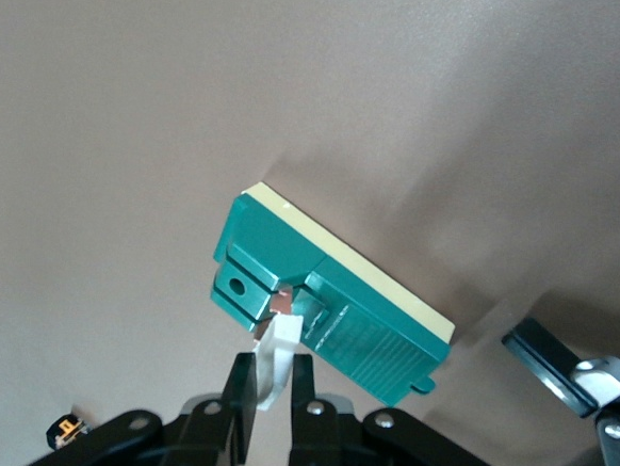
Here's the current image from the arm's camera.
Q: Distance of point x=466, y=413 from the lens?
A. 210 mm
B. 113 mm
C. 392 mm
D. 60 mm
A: A.
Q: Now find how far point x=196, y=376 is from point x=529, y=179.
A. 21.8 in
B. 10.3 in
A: B.
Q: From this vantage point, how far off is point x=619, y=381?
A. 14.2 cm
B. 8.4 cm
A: A.
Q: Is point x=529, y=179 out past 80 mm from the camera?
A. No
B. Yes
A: B.
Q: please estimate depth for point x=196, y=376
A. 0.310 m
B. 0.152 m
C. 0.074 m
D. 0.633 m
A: A.
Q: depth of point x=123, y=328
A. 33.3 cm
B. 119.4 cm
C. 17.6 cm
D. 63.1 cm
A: A.
